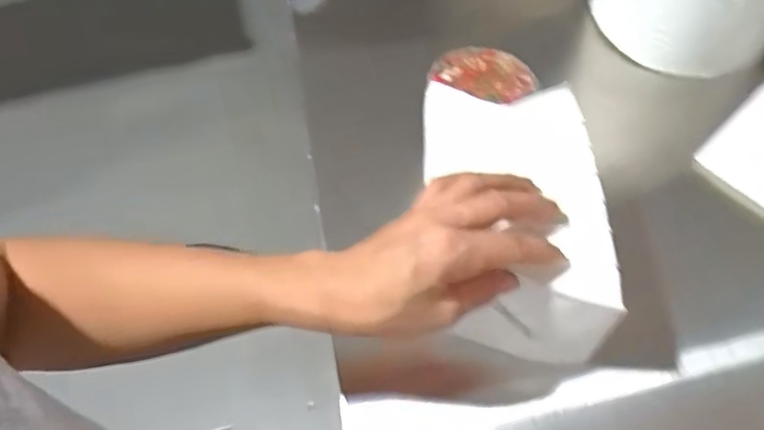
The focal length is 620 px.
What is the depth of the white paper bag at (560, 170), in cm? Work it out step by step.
Opposite edges: (503, 104), (551, 365)
Actual size ≈ 19.7 cm
Apparent size = √((551 − 503)² + (365 − 104)²) = 265 px
Depth = focal length × actual size ÷ apparent size = 620 × 19.7 ÷ 265 = 46.1 cm
